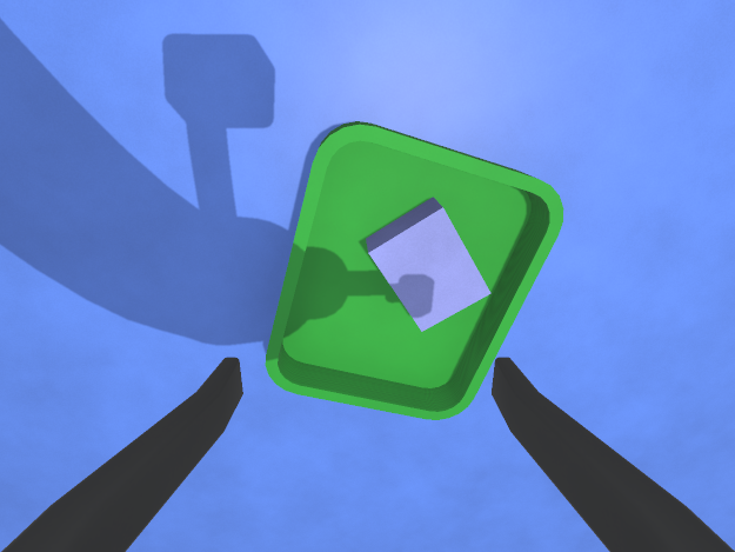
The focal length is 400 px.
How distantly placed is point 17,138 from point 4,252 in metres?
0.062

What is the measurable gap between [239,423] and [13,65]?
22.3cm

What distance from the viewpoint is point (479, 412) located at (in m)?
0.274

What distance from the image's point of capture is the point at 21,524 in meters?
0.290

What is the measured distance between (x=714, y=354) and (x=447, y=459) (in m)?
0.193

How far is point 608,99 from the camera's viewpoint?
0.195 m

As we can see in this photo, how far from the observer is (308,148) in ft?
0.639

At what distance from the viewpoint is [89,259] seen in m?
0.211

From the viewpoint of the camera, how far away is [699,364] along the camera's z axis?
0.268 metres

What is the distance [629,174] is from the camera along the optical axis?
211 mm

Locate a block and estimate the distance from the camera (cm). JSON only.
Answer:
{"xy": [427, 264], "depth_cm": 19.8}

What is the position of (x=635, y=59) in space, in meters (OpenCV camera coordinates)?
(0.127, -0.102, 0.188)

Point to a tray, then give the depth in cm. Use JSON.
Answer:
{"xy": [358, 307], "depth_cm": 23.0}

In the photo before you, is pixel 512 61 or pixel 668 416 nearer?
pixel 512 61

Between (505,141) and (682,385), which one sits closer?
(505,141)

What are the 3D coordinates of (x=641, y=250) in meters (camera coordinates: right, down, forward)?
(0.158, -0.015, 0.230)

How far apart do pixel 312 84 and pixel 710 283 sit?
0.850ft

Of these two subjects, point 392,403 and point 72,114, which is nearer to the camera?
point 72,114

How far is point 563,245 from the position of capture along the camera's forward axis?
22.5 centimetres
